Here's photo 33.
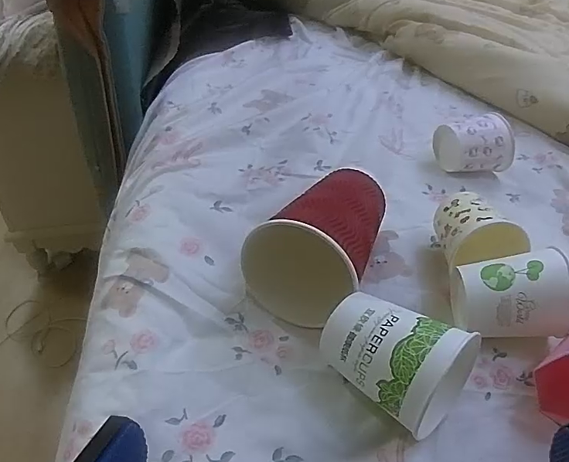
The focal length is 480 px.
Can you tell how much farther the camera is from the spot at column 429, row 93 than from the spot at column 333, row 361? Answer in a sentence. The range offset of the spot at column 429, row 93 beyond the spot at column 333, row 361 is 35.1cm.
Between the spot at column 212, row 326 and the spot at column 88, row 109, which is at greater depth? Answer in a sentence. In this photo, of the spot at column 212, row 326 and the spot at column 88, row 109, the more distant one is the spot at column 88, row 109.
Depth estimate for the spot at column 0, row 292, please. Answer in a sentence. Measured from the camera, the spot at column 0, row 292 is 98.9cm away.
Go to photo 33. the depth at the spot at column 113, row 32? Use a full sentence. The distance between the camera and the spot at column 113, row 32 comes out to 45.7cm.
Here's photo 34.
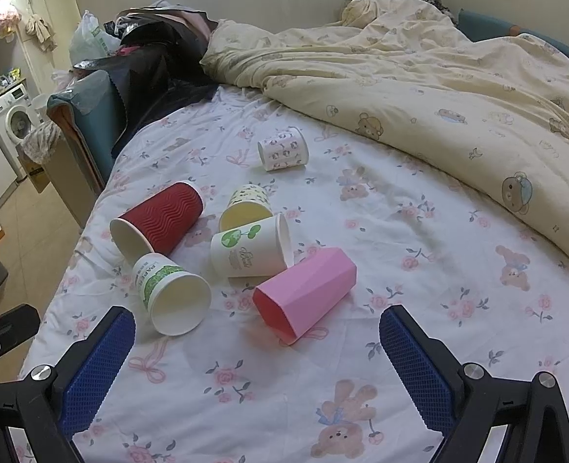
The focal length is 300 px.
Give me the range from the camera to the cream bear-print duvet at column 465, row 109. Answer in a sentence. From where the picture was taken, the cream bear-print duvet at column 465, row 109 is about 44.1cm away.
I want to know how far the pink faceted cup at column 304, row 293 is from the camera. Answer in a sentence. The image puts the pink faceted cup at column 304, row 293 at a depth of 26.1cm.
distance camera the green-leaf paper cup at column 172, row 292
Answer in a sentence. The camera sees the green-leaf paper cup at column 172, row 292 at a depth of 27.4cm.
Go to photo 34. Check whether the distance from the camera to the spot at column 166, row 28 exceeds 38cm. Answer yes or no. Yes
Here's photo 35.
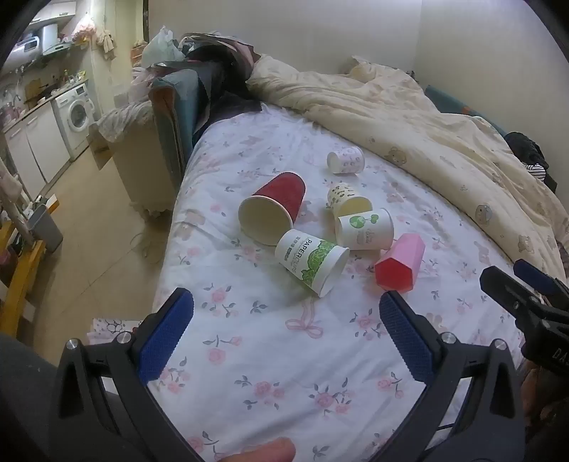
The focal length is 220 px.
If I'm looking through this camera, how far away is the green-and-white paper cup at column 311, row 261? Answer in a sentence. The image puts the green-and-white paper cup at column 311, row 261 at a depth of 25.6cm.
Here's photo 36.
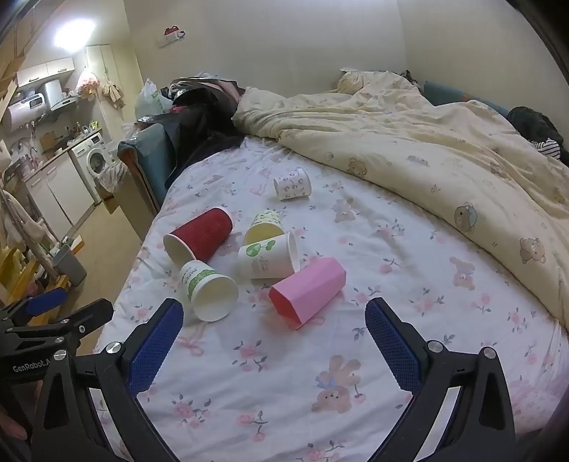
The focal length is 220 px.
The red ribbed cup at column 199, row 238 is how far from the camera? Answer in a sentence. The distance between the lens and the red ribbed cup at column 199, row 238 is 35.1cm.
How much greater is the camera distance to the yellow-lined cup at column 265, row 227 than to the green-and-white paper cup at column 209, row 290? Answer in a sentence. The depth gap between the green-and-white paper cup at column 209, row 290 and the farther yellow-lined cup at column 265, row 227 is 6.8cm.
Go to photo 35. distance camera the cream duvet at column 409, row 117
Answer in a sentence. The estimated depth of the cream duvet at column 409, row 117 from the camera is 72.1cm.
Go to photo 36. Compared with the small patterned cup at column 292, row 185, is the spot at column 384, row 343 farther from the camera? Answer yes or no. No
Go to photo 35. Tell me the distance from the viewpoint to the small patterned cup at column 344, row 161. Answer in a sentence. The small patterned cup at column 344, row 161 lies at roughly 46.2cm from the camera.
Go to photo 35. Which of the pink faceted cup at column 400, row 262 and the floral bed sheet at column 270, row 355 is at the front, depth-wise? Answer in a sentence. In the comparison between the pink faceted cup at column 400, row 262 and the floral bed sheet at column 270, row 355, the closer to the camera is the floral bed sheet.
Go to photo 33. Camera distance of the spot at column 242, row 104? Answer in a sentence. From where the picture was taken, the spot at column 242, row 104 is about 55.9cm away.
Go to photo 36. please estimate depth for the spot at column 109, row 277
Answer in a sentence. Looking through the camera, the spot at column 109, row 277 is about 103.6cm away.
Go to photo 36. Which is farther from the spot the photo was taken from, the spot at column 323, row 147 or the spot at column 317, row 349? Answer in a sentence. Ranking the spot at column 323, row 147 and the spot at column 317, row 349 by depth, the farther comes out as the spot at column 323, row 147.
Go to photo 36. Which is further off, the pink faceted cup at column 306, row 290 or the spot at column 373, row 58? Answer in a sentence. When the pink faceted cup at column 306, row 290 and the spot at column 373, row 58 are compared by camera distance, the farther is the spot at column 373, row 58.
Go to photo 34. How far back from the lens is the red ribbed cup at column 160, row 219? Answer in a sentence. The distance between the lens and the red ribbed cup at column 160, row 219 is 34.9cm.
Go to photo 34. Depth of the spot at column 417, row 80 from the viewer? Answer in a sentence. The camera sees the spot at column 417, row 80 at a depth of 59.8cm.
